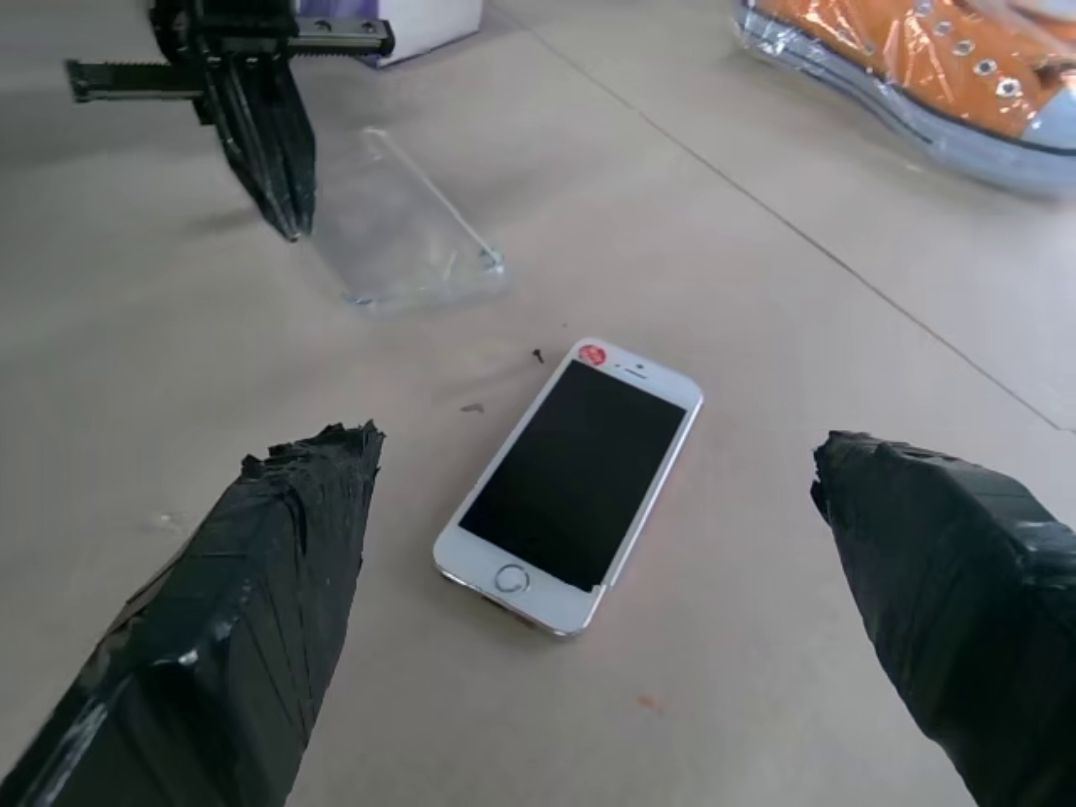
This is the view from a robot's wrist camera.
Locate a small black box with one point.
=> Not found
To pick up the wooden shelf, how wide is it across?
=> Can't see any wooden shelf
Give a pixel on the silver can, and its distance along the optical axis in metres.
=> Not in this picture
